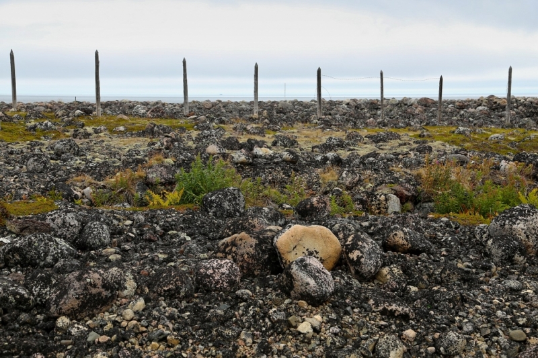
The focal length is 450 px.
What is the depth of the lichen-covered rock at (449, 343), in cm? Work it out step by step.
Edge pixels: (436, 343), (466, 343)
Real span ≈ 24.5 cm
Apparent span = 466 - 436 = 30 px
Depth = focal length × real span / apparent span = 450 × 24.5 / 30 = 367.5 cm
